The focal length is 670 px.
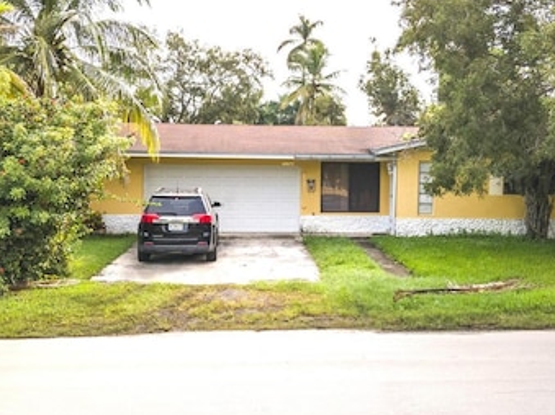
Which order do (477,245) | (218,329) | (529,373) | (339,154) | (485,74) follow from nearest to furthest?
1. (529,373)
2. (218,329)
3. (485,74)
4. (477,245)
5. (339,154)

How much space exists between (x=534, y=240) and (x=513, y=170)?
4034 millimetres

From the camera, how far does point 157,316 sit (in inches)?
379

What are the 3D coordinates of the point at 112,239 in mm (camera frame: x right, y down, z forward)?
(-4753, 936, 19524)

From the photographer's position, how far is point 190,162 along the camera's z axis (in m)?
21.1

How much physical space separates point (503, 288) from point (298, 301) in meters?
3.68

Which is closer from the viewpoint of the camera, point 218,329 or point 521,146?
point 218,329

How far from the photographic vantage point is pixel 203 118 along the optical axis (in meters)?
39.0

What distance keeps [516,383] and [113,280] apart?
838 cm

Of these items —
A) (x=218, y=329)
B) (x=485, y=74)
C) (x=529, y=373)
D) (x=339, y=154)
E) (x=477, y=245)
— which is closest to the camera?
(x=529, y=373)

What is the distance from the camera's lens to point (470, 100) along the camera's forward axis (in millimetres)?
14639

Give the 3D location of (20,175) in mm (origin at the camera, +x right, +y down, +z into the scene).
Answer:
(-3825, -467, 10219)

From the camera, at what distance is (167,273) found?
13.5 meters

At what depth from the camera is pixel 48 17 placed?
15.8 meters

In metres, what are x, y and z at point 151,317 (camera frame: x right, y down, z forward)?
(-1.79, 1.58, 9.54)

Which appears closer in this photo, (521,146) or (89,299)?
(89,299)

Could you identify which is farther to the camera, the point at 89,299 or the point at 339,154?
the point at 339,154

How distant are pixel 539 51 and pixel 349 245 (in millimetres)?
7226

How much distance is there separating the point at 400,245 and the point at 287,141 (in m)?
6.38

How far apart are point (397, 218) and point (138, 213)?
26.4ft

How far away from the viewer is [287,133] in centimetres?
2344

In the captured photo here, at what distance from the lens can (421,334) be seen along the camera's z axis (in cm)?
864

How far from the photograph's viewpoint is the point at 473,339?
8256 mm
